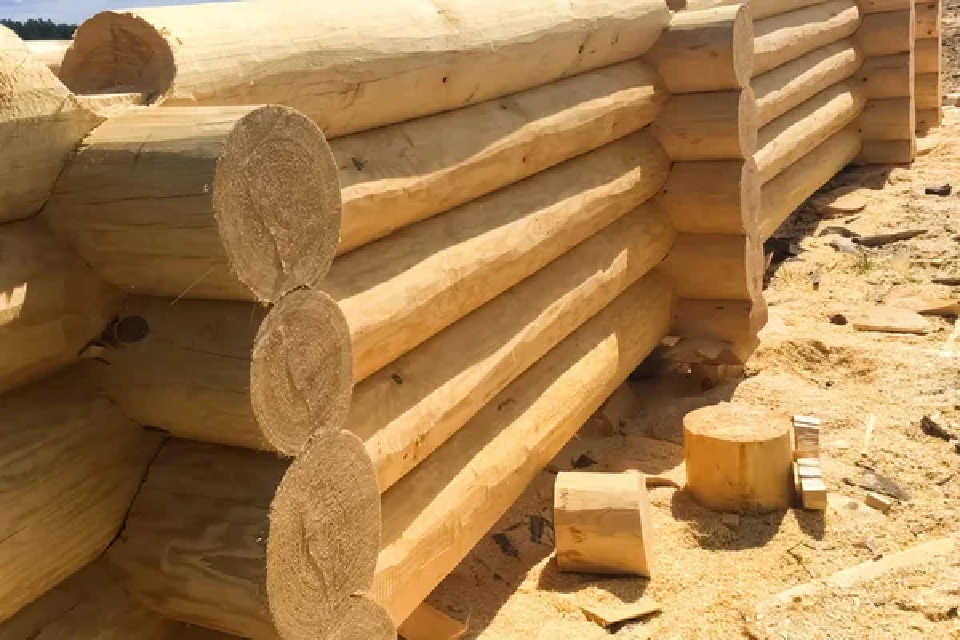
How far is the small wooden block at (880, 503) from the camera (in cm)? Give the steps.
Endpoints: (865, 496), (891, 508)
True span ≈ 12.8 cm
Apparent span = √((891 − 865)² + (508 − 496)²) = 29 px
Focal length ≈ 950 px
Depth = focal length × true span / apparent span = 950 × 12.8 / 29 = 419.3 cm
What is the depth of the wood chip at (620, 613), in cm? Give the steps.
Endpoints: (585, 617), (661, 610)
True span ≈ 28.7 cm
Apparent span = √((661 − 585)² + (617 − 610)²) = 76 px
Depth = focal length × true span / apparent span = 950 × 28.7 / 76 = 358.8 cm
